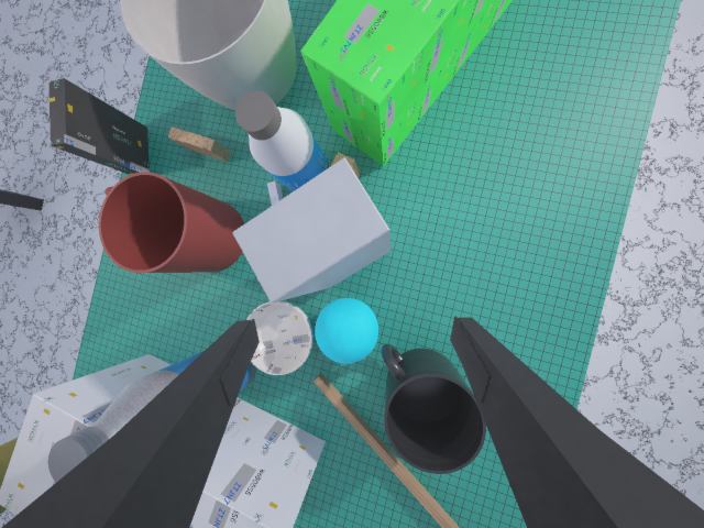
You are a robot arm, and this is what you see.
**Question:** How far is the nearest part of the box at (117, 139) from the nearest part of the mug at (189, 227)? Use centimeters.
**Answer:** Approx. 4.5 centimetres

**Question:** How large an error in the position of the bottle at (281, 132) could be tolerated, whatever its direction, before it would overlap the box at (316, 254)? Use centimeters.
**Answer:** Approx. 5.1 centimetres

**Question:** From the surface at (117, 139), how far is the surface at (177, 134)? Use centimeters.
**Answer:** Approx. 7.4 centimetres

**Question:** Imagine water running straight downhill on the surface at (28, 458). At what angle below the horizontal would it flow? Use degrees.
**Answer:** Approx. 0°

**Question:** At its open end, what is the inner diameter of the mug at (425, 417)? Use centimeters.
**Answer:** Approx. 7.8 centimetres

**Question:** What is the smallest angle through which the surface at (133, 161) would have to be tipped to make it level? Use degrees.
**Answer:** Approx. 90°

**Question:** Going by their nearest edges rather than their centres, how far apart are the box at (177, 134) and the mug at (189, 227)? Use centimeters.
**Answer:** Approx. 5.1 centimetres

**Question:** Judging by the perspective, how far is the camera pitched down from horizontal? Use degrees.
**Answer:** Approx. 81°

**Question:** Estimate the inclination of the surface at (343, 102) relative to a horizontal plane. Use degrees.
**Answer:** Approx. 90°

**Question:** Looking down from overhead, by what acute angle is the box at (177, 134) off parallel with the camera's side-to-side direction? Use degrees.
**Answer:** Approx. 20°

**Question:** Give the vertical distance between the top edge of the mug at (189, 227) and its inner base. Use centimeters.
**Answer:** Approx. 9.4 centimetres

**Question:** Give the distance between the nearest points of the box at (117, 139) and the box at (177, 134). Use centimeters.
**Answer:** Approx. 6.0 centimetres

